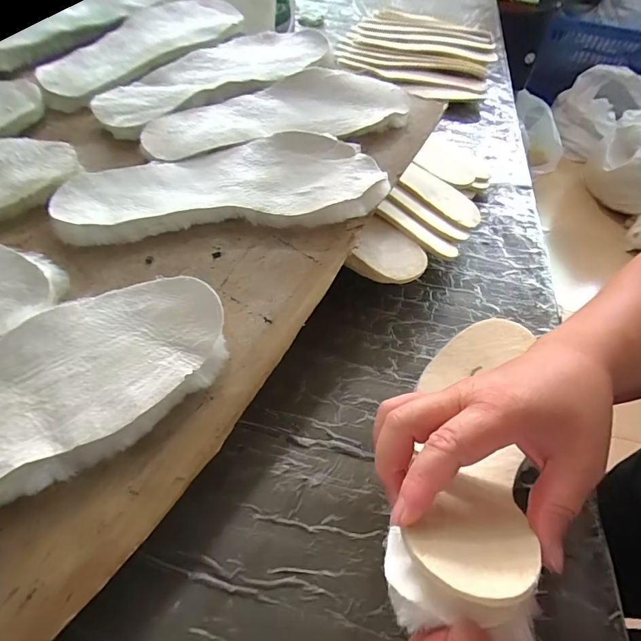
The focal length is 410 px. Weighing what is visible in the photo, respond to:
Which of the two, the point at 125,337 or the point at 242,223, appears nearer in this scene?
the point at 125,337

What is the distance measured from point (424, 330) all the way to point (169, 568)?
0.283 meters

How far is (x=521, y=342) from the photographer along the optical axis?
361 mm

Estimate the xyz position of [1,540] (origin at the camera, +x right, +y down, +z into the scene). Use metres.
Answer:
(-0.166, 0.115, 0.214)

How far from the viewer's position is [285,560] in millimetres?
266

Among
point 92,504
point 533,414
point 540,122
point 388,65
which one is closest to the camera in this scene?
point 533,414

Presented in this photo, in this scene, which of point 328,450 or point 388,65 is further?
point 388,65

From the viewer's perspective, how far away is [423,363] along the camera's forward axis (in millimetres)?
374

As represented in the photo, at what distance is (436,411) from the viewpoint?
213mm

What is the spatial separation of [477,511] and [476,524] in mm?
13

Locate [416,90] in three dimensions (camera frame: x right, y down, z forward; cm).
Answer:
(16.6, -39.8, 71.3)

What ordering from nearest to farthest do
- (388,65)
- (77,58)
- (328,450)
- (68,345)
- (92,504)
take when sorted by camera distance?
(92,504)
(68,345)
(328,450)
(77,58)
(388,65)

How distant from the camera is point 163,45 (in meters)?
0.453

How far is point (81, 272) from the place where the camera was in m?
0.307

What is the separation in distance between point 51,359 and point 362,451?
0.724 feet

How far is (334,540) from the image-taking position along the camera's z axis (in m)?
0.275

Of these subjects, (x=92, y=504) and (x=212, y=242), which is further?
(x=212, y=242)

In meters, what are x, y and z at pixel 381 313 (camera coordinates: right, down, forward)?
(0.061, -0.007, 0.413)

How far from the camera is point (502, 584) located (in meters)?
0.172

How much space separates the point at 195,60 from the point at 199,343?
0.325 metres

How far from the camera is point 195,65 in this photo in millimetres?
421

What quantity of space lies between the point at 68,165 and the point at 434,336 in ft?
1.165

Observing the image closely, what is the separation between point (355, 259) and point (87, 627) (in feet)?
1.031
